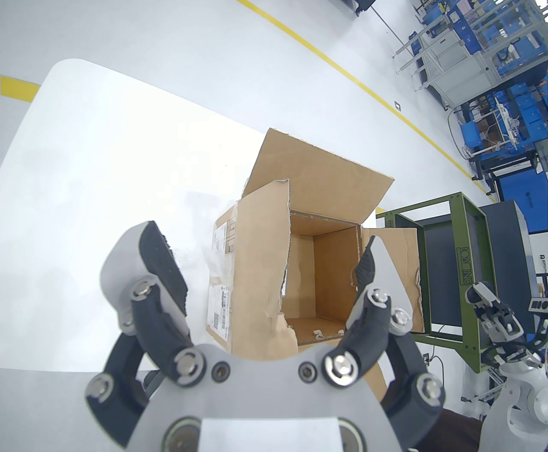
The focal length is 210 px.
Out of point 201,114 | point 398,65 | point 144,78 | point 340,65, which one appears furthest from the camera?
point 398,65

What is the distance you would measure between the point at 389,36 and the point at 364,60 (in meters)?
1.403

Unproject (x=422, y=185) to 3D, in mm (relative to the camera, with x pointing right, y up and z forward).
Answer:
(1880, 512, 2379)

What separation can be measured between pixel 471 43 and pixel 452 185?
1.848 metres

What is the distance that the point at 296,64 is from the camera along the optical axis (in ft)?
5.518

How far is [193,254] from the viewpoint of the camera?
1.444 feet

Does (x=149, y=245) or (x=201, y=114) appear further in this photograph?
(x=201, y=114)

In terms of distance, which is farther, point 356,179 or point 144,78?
point 144,78

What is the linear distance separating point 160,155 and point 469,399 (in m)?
3.679

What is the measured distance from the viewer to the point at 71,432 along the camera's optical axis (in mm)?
302

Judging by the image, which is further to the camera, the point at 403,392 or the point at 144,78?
the point at 144,78

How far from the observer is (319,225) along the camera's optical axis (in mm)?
476

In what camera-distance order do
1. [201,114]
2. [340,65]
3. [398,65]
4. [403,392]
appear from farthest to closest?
1. [398,65]
2. [340,65]
3. [201,114]
4. [403,392]

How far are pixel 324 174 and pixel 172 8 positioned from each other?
1.727m

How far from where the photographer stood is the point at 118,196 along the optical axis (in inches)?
15.39

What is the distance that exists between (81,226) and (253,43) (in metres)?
1.814

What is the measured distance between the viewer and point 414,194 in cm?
223.1

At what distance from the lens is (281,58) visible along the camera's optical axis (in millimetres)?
1609

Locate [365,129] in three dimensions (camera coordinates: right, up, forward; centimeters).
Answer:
(99.8, 99.0, 200.7)

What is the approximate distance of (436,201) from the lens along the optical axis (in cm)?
93.7

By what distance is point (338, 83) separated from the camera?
6.387ft

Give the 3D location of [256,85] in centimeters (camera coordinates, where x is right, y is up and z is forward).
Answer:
(-6.8, 100.8, 141.9)

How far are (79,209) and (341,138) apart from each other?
1.907 metres
